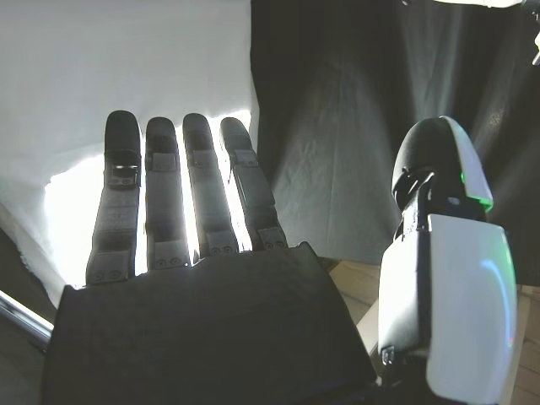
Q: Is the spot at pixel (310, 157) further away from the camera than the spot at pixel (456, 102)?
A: yep
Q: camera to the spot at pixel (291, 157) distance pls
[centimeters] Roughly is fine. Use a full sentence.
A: From where the picture was taken, the spot at pixel (291, 157) is about 91 centimeters away.
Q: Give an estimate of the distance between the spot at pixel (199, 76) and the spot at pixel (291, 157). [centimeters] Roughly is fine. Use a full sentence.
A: The 3D distance between the spot at pixel (199, 76) and the spot at pixel (291, 157) comes to 42 centimeters.
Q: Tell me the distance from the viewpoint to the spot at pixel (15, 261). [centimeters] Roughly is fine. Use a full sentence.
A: The photo places the spot at pixel (15, 261) at a depth of 56 centimeters.
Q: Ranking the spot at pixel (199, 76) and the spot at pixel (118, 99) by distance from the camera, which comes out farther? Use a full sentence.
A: Seen from the camera, of the spot at pixel (199, 76) and the spot at pixel (118, 99) the further one is the spot at pixel (199, 76).
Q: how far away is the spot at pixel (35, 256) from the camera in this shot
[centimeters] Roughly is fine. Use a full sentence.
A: The spot at pixel (35, 256) is at a depth of 54 centimeters.
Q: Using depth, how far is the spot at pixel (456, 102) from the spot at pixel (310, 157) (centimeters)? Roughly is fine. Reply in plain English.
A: Straight-line distance, the spot at pixel (456, 102) to the spot at pixel (310, 157): 41 centimeters.
